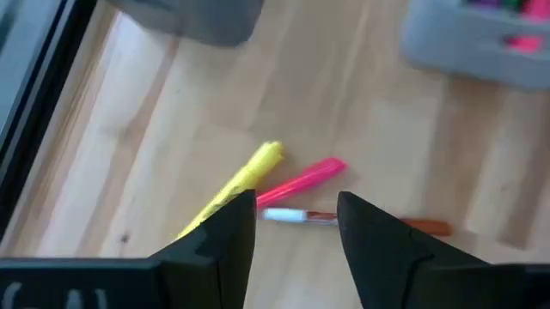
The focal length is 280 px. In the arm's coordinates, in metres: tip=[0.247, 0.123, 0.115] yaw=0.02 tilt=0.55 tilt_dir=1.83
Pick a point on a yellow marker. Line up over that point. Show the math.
Yellow marker: pixel (266, 158)
Going straight down, the gripper lands at: (311, 208)
Gap right in the picture ≈ -0.034 m
Gap up in the picture ≈ 0.040 m
Picture right, in the arm's axes = (cos(yaw), sin(yaw)) = (cos(0.02), sin(0.02)) = (1.000, 0.020)
Picture up, in the arm's axes = (-sin(yaw), cos(yaw)) = (-0.020, 1.000)
Move = gap right × picture right + gap up × picture up = -0.034 × (1.000, 0.020) + 0.040 × (-0.020, 1.000) = (-0.035, 0.039) m
Target = tip + move = (0.247, 0.123) + (-0.035, 0.039) = (0.212, 0.162) m
Length of the move = √((-0.035)² + 0.039²) = 0.052 m
Lined up before moving (within 0.02 m)? 0.052 ≥ 0.02, so no
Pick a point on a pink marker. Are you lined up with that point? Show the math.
Pink marker: pixel (325, 168)
Going straight down, the gripper lands at: (311, 208)
Gap right in the picture ≈ 0.011 m
Gap up in the picture ≈ 0.030 m
Picture right, in the arm's axes = (cos(yaw), sin(yaw)) = (cos(0.02), sin(0.02)) = (1.000, 0.020)
Picture up, in the arm's axes = (-sin(yaw), cos(yaw)) = (-0.020, 1.000)
Move = gap right × picture right + gap up × picture up = 0.011 × (1.000, 0.020) + 0.030 × (-0.020, 1.000) = (0.010, 0.030) m
Target = tip + move = (0.247, 0.123) + (0.010, 0.030) = (0.257, 0.153) m
Length of the move = √(0.010² + 0.030²) = 0.032 m
Lined up (within 0.02 m)? 0.032 ≥ 0.02, so no
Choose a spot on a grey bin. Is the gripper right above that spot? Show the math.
Grey bin: pixel (455, 33)
Going straight down, the gripper lands at: (311, 208)
Gap right in the picture ≈ 0.088 m
Gap up in the picture ≈ 0.099 m
Picture right, in the arm's axes = (cos(yaw), sin(yaw)) = (cos(0.02), sin(0.02)) = (1.000, 0.020)
Picture up, in the arm's axes = (-sin(yaw), cos(yaw)) = (-0.020, 1.000)
Move = gap right × picture right + gap up × picture up = 0.088 × (1.000, 0.020) + 0.099 × (-0.020, 1.000) = (0.086, 0.101) m
Target = tip + move = (0.247, 0.123) + (0.086, 0.101) = (0.333, 0.224) m
Length of the move = √(0.086² + 0.101²) = 0.133 m
Lined up (within 0.02 m)? 0.133 ≥ 0.02, so no
